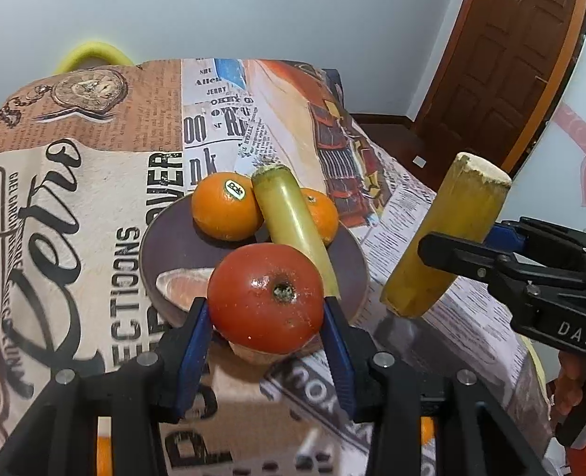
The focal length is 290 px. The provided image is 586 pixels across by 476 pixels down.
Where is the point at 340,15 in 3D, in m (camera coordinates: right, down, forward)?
(0.275, -1.131, 1.141)

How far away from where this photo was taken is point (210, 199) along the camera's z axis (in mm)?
226

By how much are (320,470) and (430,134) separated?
224.6cm

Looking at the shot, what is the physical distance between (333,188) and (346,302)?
0.527ft

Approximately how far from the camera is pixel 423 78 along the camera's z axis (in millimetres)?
1764

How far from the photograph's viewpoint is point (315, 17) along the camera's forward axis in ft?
3.60

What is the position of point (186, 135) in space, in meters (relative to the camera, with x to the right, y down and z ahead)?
(-0.140, -0.137, 0.347)

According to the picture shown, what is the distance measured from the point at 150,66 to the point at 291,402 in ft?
1.80

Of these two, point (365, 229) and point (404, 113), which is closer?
point (365, 229)

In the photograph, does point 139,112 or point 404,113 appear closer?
point 139,112

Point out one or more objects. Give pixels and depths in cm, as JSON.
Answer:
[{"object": "tomato", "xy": [265, 297], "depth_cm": 9.9}, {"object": "dark plate", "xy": [164, 238], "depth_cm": 22.8}, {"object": "worktop", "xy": [56, 210], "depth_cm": 20.6}]

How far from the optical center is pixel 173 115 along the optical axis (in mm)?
363

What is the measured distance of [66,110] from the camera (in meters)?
0.27

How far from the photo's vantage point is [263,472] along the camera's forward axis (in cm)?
13.8

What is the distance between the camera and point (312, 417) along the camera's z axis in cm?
17.1

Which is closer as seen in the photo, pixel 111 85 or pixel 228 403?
pixel 228 403

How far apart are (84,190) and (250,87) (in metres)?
0.30

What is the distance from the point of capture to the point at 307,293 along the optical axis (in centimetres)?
10.5
